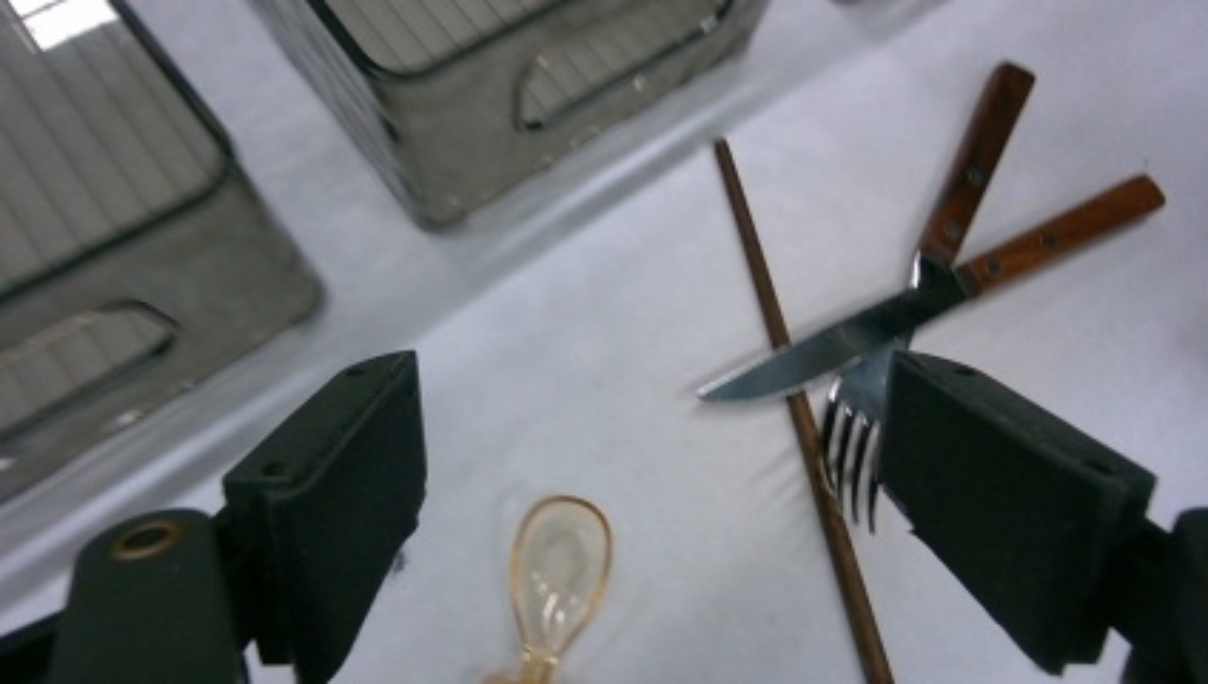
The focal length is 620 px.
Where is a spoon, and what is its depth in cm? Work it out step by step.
Pixel: (562, 571)
Endpoints: (510, 585), (599, 603)
Span in the image = sqrt((599 - 510)**2 + (603 - 585)**2) = 91 px
Physical span ~ 2.6 cm
Distance from the camera = focal length * physical span / span in the image = 620 * 2.6 / 91 = 17.7 cm
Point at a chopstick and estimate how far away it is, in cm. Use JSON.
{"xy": [799, 400], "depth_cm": 20.2}
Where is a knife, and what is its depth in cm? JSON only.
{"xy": [841, 349], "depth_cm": 20.3}
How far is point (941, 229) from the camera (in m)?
0.22
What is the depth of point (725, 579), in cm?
18.5
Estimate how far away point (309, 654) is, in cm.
6.7
